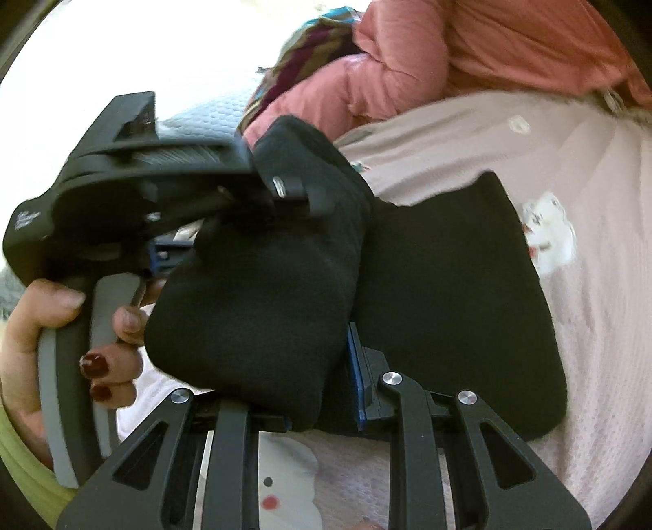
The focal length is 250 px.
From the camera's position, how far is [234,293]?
0.091 meters

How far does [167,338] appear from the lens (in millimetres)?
71

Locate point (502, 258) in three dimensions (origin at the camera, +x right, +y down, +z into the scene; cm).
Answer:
(12.8, -0.7, 14.6)

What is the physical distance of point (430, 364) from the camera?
125mm

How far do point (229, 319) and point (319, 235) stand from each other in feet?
0.212

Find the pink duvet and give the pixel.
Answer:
[489, 53]

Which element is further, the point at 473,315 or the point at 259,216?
the point at 473,315

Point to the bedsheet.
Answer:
[591, 326]

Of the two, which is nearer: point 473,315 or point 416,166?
point 473,315

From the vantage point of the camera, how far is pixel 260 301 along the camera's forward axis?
0.306 ft

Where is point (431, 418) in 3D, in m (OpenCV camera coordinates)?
(0.034, 0.047, 0.062)

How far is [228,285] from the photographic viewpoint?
0.091 m

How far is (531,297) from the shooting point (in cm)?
11.7

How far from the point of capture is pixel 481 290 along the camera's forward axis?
139 millimetres

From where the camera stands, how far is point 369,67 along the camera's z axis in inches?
13.98

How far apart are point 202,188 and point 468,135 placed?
36.4 centimetres

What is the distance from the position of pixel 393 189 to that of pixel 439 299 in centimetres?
18.1

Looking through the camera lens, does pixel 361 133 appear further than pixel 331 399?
Yes

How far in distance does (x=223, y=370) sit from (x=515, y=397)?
0.137 meters
